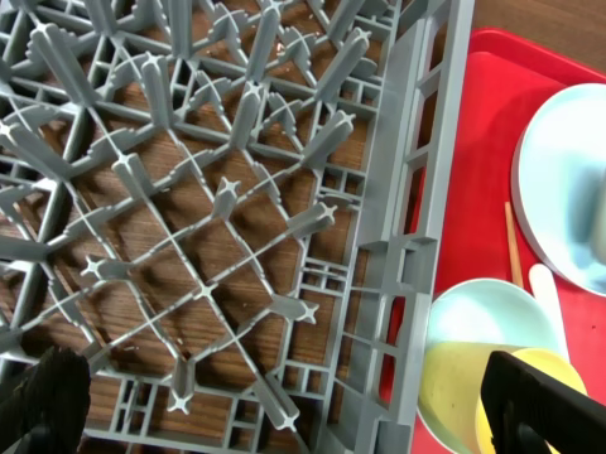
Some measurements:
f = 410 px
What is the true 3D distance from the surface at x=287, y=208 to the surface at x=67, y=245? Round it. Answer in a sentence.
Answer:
distance from the surface at x=287, y=208 to the surface at x=67, y=245 is roughly 15 cm
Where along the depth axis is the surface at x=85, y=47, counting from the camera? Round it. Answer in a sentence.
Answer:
The surface at x=85, y=47 lies at roughly 27 cm from the camera.
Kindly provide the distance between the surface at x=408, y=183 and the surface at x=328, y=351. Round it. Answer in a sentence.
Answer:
Going straight from the surface at x=408, y=183 to the surface at x=328, y=351 covers 13 cm.
